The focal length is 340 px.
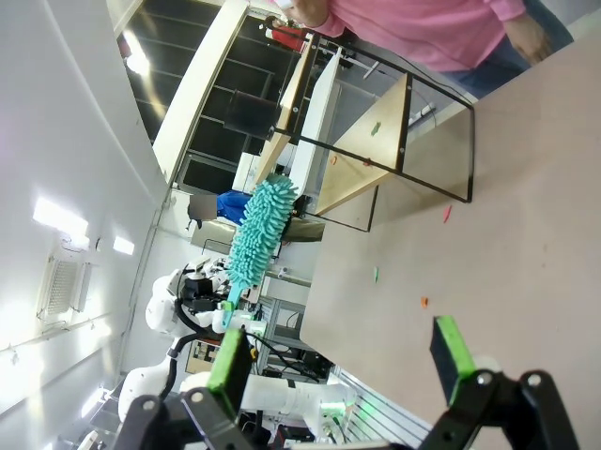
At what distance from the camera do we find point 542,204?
381 millimetres

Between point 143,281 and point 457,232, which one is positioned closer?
point 457,232

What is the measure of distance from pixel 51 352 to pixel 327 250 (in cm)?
318.6

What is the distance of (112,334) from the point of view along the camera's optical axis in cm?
453.2

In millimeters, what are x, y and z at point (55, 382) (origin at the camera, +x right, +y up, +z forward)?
(-2644, -1623, 2890)

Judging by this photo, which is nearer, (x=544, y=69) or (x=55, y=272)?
(x=544, y=69)

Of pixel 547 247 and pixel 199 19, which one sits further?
pixel 199 19

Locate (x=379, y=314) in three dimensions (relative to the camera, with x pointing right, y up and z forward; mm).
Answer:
(189, -176, 734)

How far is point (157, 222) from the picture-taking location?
531.9 centimetres

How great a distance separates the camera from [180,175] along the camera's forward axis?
5.42 m

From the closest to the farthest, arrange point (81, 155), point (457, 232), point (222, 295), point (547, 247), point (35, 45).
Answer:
point (547, 247), point (457, 232), point (222, 295), point (35, 45), point (81, 155)

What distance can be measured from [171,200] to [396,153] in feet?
17.66

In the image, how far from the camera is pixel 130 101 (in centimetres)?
299.0

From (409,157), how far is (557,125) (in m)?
0.43

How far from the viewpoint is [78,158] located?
7.987 ft

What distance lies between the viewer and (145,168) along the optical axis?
4.29 metres

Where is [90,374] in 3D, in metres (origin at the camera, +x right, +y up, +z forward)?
(-2.914, -1.985, 4.011)

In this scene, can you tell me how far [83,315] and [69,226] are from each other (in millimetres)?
1438

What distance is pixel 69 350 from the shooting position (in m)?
3.21

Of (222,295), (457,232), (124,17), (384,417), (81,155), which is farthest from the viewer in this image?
(124,17)

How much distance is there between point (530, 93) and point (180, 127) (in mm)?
5522

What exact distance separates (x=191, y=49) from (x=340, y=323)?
6.05m

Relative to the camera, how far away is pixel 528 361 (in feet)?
1.10
